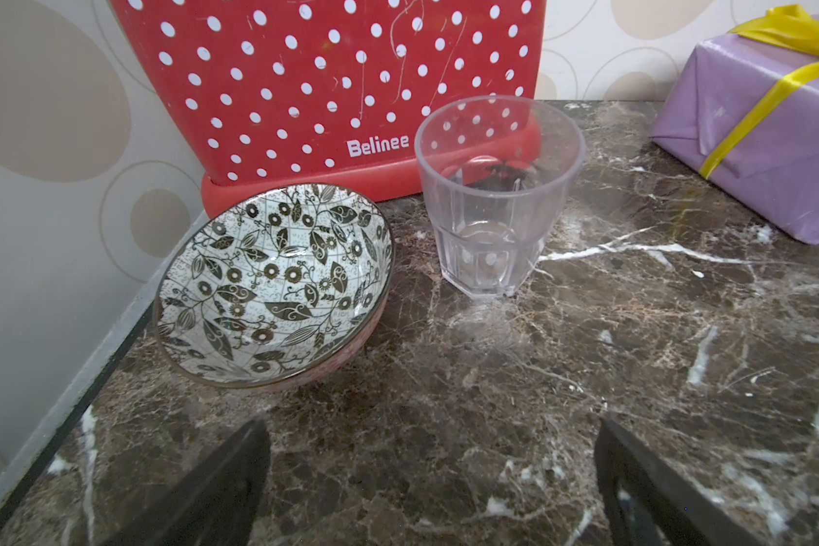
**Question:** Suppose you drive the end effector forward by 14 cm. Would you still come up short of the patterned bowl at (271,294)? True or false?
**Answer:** False.

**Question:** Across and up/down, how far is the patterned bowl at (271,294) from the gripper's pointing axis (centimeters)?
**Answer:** 10.1 cm left; 2.8 cm down.

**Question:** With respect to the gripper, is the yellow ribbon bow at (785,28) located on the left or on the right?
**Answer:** Right.

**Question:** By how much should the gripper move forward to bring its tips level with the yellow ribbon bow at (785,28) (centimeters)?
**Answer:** 21.6 cm.

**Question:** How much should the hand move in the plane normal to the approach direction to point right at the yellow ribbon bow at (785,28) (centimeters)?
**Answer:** 25.5 cm right; 11.7 cm up.

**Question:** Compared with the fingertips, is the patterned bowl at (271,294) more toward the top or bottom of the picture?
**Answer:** Top.

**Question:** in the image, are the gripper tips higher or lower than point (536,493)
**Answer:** Higher.

